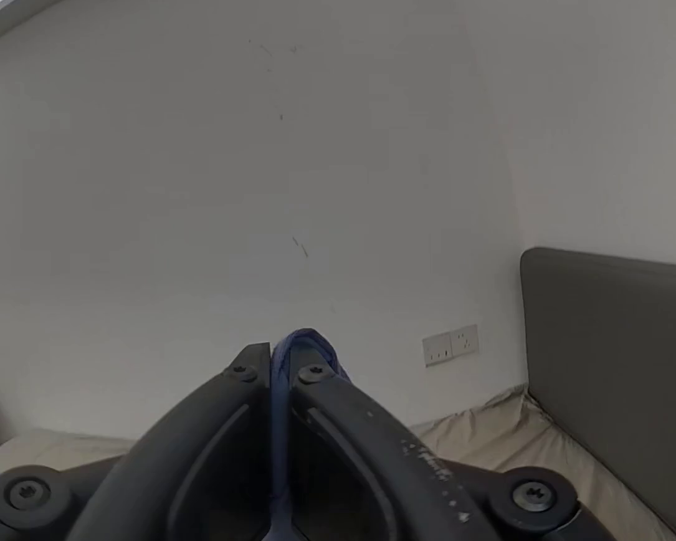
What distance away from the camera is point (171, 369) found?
1066 millimetres

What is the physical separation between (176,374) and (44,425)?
0.814m

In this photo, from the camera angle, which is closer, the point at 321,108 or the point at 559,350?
the point at 559,350

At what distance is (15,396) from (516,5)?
2324 millimetres

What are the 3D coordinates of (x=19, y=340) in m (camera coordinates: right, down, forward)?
(-1.275, 0.376, 1.055)

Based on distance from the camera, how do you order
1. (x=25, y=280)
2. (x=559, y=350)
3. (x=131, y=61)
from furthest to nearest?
(x=25, y=280) → (x=131, y=61) → (x=559, y=350)

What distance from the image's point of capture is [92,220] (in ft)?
3.249

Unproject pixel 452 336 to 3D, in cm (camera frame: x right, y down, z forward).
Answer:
(35.3, 21.3, 107.1)

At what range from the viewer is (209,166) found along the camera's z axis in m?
0.978

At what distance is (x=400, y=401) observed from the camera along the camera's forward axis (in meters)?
1.099

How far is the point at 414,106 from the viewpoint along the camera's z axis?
967 mm

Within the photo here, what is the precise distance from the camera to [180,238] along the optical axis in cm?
100.6

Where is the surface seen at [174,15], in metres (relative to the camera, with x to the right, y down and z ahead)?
(-0.552, -0.860, 0.896)

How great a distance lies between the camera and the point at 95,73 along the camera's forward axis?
91.4cm

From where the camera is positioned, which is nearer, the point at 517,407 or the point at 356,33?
the point at 356,33

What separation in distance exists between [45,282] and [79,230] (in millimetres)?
277

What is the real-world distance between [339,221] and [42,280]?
111.5 cm

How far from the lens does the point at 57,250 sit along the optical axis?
1.003 m

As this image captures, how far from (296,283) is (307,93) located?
0.566 m

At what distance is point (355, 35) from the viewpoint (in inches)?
36.66

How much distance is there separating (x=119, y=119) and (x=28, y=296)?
2.622 feet

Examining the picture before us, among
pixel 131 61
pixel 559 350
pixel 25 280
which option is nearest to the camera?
pixel 559 350
